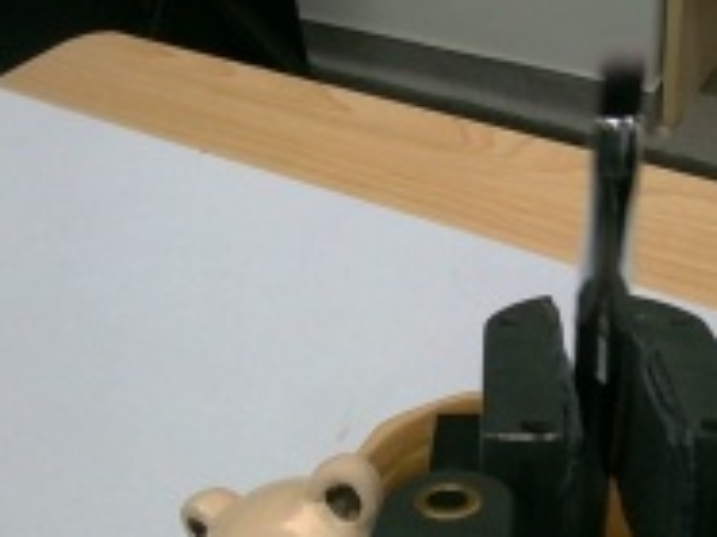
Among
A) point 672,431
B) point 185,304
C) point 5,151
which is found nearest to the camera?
point 672,431

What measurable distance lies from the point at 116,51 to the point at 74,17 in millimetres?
1014

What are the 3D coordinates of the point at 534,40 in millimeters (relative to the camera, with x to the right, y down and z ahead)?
(310, -398, 1447)

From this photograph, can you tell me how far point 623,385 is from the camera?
0.091 meters

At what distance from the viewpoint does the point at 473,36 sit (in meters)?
1.515

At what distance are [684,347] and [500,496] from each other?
0.033 metres

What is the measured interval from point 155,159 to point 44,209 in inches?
1.94

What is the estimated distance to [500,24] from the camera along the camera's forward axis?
1.469 metres

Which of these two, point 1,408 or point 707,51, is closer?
point 1,408

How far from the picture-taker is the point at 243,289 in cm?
31.1

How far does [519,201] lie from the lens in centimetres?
35.1

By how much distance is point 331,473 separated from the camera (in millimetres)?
92

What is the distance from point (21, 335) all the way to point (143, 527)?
0.104 metres

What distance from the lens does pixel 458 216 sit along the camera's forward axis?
0.350 metres

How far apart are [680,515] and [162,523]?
0.194 metres

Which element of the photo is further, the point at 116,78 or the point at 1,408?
the point at 116,78

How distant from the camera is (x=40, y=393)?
0.950 ft

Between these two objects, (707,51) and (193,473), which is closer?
(193,473)

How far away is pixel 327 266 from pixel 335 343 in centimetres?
4.0

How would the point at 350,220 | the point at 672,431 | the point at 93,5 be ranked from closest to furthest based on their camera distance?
the point at 672,431 → the point at 350,220 → the point at 93,5

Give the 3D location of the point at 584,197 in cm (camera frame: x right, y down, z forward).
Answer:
(9.6, -3.0, 34.6)

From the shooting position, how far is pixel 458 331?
0.275m

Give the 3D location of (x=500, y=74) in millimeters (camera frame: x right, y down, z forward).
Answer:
(267, -360, 1550)
